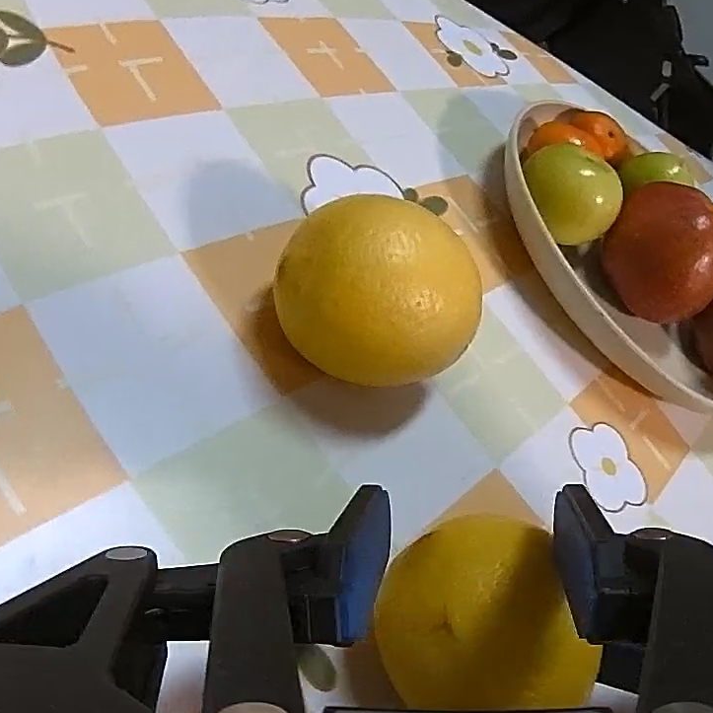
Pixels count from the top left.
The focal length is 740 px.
Based on this photo, what's the distance between the lemon at (377, 284) and the green apple at (574, 190)? -> 15.1 centimeters
Which one's nearer, the green apple at (574, 190) or the lemon at (377, 284)? -> the lemon
The lemon at (377, 284) width? -> 6.0 centimeters
